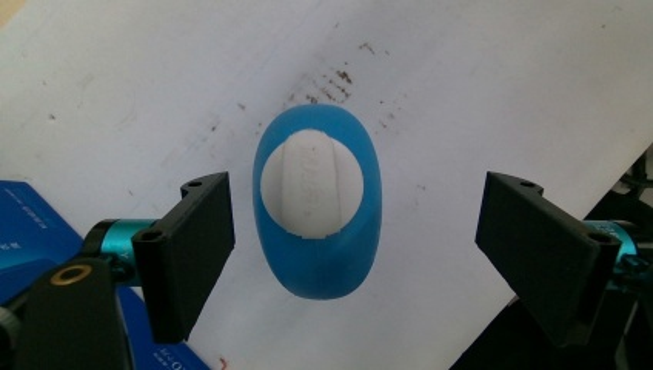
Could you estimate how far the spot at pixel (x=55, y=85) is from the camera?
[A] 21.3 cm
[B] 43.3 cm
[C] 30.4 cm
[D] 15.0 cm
[C]
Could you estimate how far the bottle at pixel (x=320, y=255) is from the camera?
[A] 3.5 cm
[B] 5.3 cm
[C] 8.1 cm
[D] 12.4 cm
[D]
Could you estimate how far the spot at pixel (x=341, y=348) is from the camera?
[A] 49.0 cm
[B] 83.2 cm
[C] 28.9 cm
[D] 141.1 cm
[C]
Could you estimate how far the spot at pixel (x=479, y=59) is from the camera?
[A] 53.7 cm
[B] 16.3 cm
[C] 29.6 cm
[C]
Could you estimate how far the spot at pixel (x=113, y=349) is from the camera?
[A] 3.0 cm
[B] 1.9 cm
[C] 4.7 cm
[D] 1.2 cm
[C]
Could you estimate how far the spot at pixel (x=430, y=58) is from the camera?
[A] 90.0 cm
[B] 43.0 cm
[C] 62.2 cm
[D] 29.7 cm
[D]
